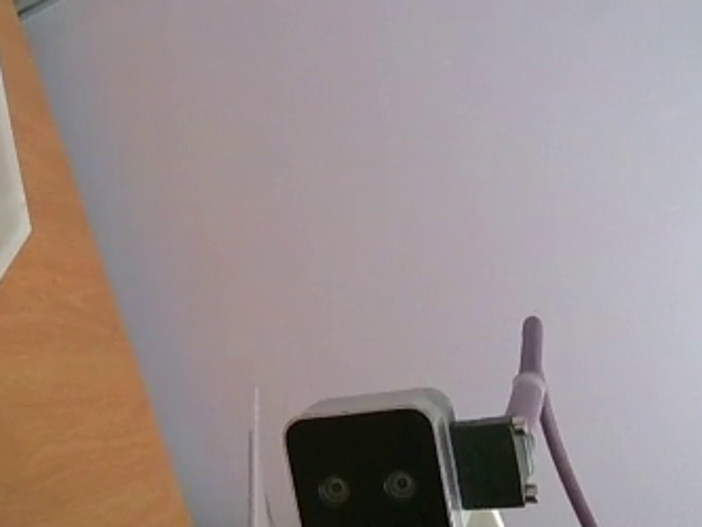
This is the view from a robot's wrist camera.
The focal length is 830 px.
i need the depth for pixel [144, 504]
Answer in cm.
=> 63.8 centimeters
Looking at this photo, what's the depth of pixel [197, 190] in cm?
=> 79.0 centimeters
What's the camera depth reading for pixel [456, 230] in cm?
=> 74.8 centimeters
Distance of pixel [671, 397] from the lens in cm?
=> 70.1 centimeters
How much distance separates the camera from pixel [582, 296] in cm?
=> 72.3 centimeters
